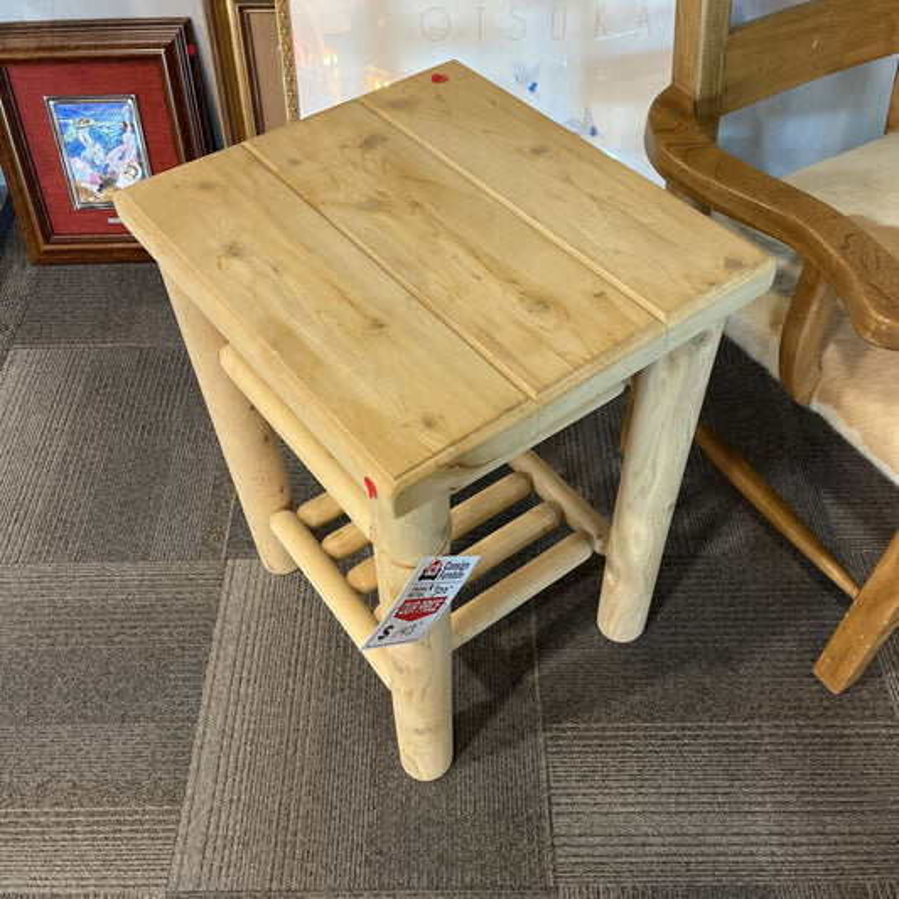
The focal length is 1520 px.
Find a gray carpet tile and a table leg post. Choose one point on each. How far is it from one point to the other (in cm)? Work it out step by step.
Gray carpet tile: pixel (346, 769), depth ≈ 187.4 cm
Table leg post: pixel (651, 479), depth ≈ 171.4 cm
Offset in the image plane ≈ 50.8 cm
Depth offset = 187.4 − 171.4 = 16.0 cm
Total distance = √(offset in the image plane² + depth offset²) = √(50.8² + 16.0²) = 53.3 cm
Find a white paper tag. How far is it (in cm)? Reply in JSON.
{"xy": [422, 599], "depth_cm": 151.6}
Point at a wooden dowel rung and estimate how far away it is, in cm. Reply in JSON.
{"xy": [484, 545], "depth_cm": 188.6}
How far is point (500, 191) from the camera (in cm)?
163.4
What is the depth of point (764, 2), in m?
2.045
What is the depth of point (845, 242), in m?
1.521
